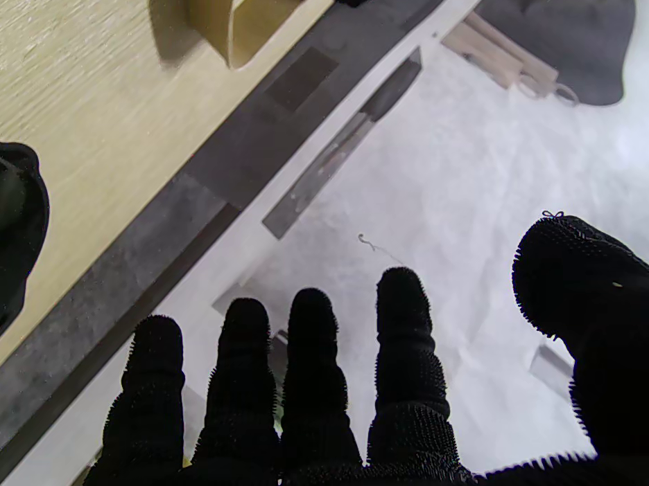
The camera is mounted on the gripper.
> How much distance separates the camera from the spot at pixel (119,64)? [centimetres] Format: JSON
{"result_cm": 25.0}
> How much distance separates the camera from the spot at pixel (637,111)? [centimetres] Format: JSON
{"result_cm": 72.5}
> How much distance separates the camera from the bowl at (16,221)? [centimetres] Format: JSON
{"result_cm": 21.5}
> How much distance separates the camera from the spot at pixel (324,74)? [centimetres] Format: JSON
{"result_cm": 57.2}
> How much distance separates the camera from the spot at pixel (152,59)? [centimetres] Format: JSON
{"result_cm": 27.9}
